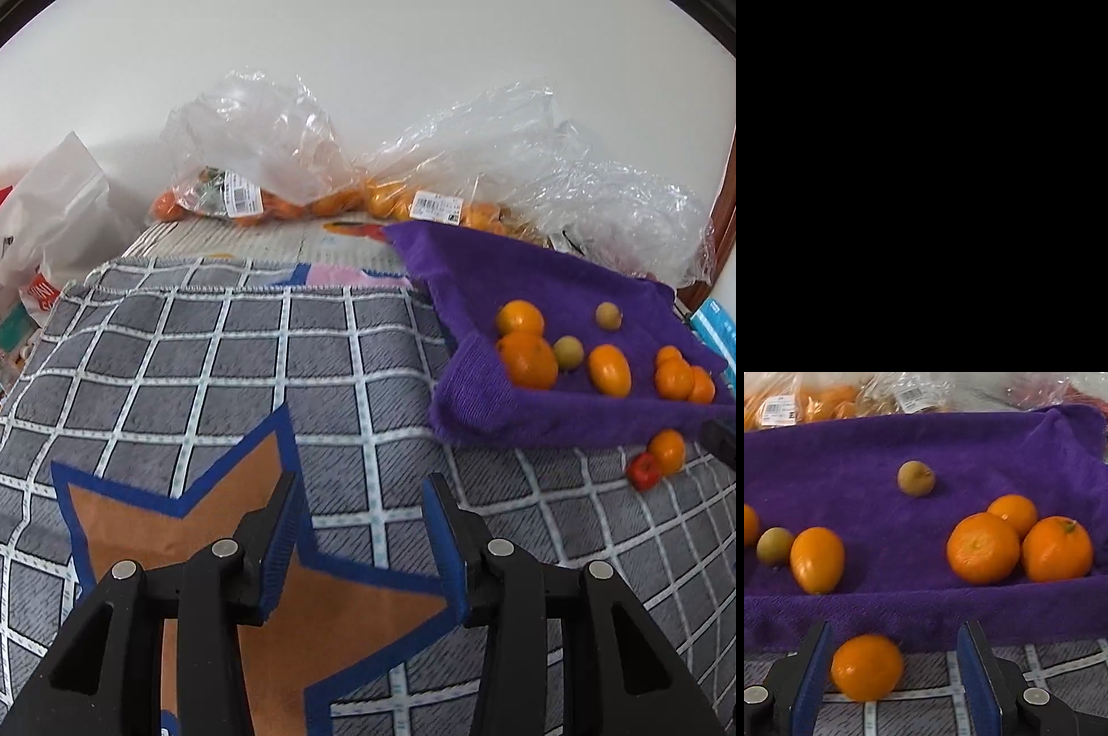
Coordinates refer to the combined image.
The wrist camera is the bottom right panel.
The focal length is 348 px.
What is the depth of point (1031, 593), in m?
0.153
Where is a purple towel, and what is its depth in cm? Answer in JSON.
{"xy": [889, 609], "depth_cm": 15.5}
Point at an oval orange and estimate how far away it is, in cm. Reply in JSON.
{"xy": [817, 559], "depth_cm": 18.8}
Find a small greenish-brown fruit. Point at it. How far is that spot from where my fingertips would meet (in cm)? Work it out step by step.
Where the fingertips would meet: at (898, 637), depth ≈ 12.9 cm
Small greenish-brown fruit: at (775, 545), depth ≈ 21.0 cm
Ahead = object depth − fingertip depth = 21.0 − 12.9 = 8.1 cm
Right of the fingertips ≈ -7.7 cm
Down from the fingertips ≈ -3.4 cm
Distance = √(ahead² + right² + down²) = √(8.1² + (-7.7)² + (-3.4)²) = 11.7 cm
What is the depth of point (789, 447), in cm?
30.5
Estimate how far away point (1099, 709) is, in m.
0.136
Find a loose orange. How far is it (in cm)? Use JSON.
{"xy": [868, 666], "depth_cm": 14.6}
